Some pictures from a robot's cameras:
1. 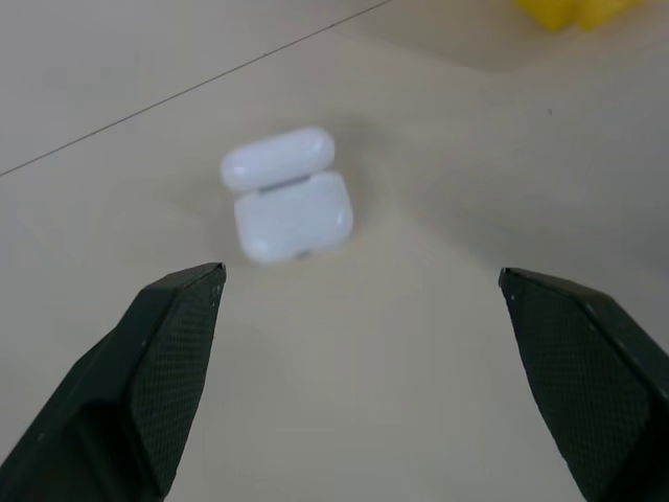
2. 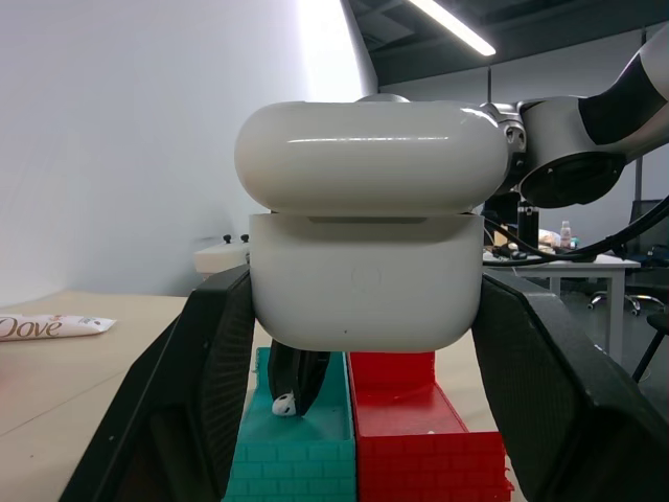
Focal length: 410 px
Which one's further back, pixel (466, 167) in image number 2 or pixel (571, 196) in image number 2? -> Pixel (571, 196) in image number 2.
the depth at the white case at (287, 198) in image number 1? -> About 0.196m.
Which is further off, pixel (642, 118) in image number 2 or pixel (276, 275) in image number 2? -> Pixel (642, 118) in image number 2.
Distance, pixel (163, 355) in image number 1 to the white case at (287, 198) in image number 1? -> About 0.137m.
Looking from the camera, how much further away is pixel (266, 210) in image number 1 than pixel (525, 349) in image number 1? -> About 0.104m.
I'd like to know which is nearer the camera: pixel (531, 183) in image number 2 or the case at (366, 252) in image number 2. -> The case at (366, 252) in image number 2.
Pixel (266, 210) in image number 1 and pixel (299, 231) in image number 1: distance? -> About 0.019m.
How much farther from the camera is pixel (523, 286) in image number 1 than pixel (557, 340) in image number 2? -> 0.029m.
